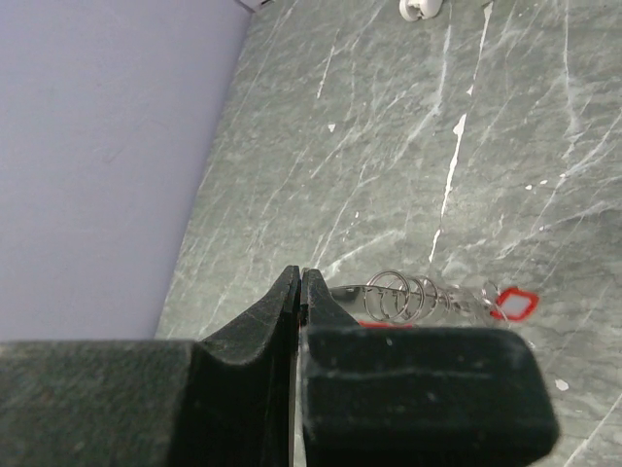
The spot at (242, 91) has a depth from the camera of 0.695 meters.
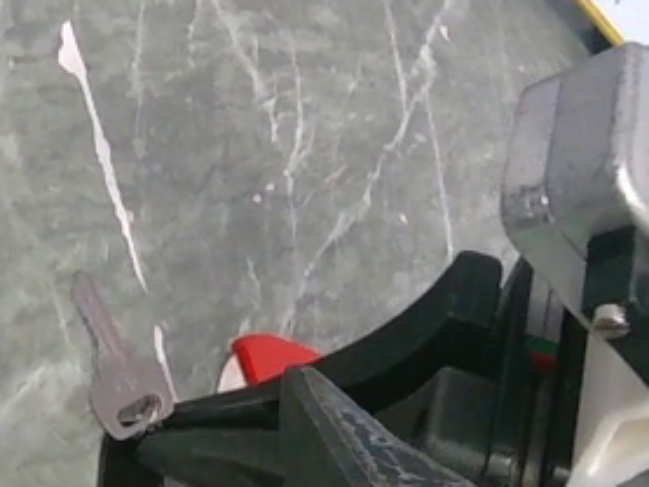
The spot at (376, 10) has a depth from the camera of 0.478 meters.
